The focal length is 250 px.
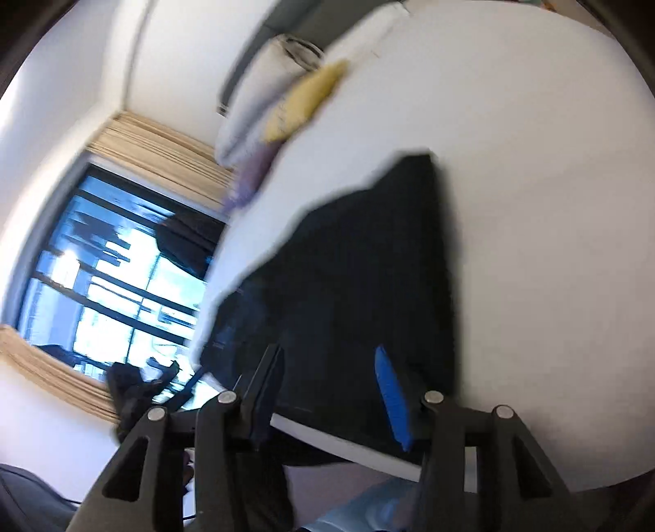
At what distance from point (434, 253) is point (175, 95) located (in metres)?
2.860

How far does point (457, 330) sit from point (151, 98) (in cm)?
312.2

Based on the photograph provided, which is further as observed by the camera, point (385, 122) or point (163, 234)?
point (163, 234)

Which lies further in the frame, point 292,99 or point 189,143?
point 189,143

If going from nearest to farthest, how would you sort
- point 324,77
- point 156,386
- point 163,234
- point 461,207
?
1. point 461,207
2. point 156,386
3. point 324,77
4. point 163,234

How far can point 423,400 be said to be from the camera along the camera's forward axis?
0.075m

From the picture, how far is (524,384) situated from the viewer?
9.4 centimetres

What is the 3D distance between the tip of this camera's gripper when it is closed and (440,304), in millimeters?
80

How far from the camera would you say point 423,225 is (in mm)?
180

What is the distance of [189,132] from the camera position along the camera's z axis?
2103 millimetres

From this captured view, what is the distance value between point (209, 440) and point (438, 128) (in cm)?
31.8

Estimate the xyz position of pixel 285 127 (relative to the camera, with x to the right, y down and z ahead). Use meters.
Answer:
(-0.152, -0.617, 0.861)

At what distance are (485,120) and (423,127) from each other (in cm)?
9.1

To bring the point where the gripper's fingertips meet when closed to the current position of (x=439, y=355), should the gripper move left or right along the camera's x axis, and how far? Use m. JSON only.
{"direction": "right", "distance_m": 0.067}

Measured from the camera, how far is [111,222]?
205.9cm

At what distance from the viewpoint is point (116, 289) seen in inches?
83.69

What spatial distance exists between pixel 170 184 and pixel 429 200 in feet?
8.255

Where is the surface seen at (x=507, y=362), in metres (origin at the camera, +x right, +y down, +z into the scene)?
(0.101, 0.044, 0.108)

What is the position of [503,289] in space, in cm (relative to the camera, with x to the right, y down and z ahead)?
(10.7, 0.4, 12.5)

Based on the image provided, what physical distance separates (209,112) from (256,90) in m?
1.189

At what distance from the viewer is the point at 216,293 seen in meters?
0.882

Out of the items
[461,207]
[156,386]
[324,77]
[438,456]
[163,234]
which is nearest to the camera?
[438,456]

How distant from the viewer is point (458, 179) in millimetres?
182

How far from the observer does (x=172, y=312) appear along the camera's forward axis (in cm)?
243.7

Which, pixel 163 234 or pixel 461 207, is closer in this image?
pixel 461 207

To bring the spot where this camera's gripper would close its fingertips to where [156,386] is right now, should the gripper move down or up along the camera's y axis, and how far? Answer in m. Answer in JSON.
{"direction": "down", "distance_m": 0.097}

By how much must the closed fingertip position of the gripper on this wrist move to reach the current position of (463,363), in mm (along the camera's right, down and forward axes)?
(82, 11, 1)
